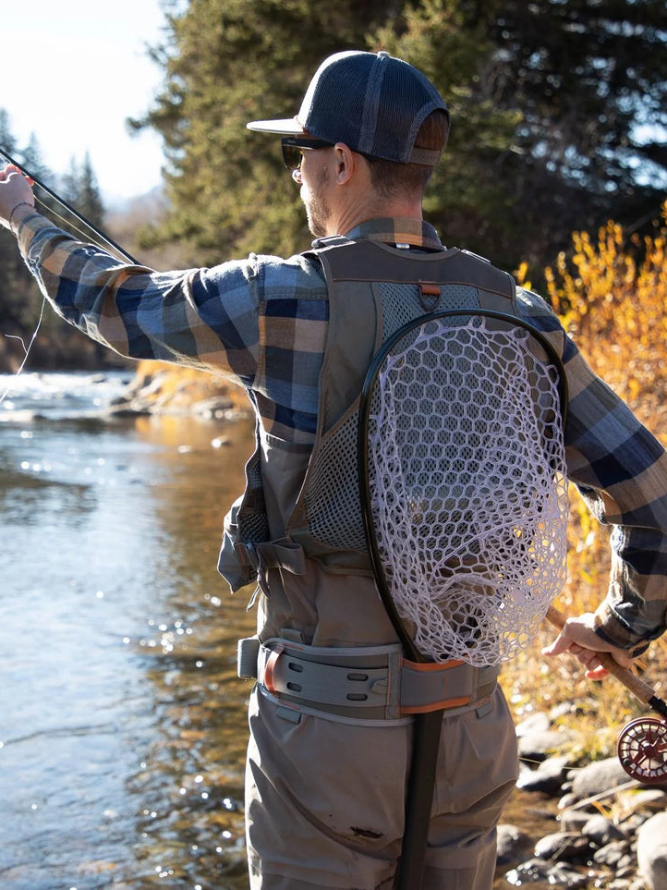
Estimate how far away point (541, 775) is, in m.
5.020
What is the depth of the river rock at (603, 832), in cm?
441.8
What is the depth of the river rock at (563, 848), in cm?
437.9
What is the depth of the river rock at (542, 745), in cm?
523.8
